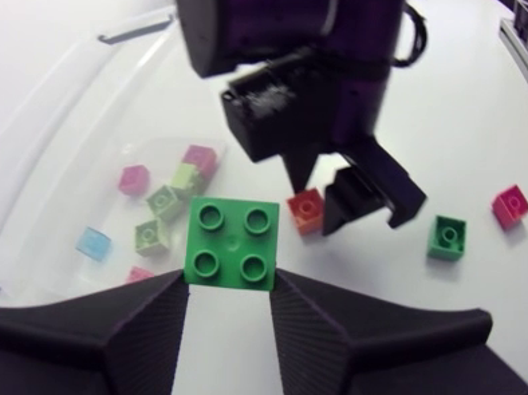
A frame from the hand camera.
(1) To grasp the green brick at 232,239, what opening width is needed? In centimetres, please.
Solution: approximately 3.1 cm
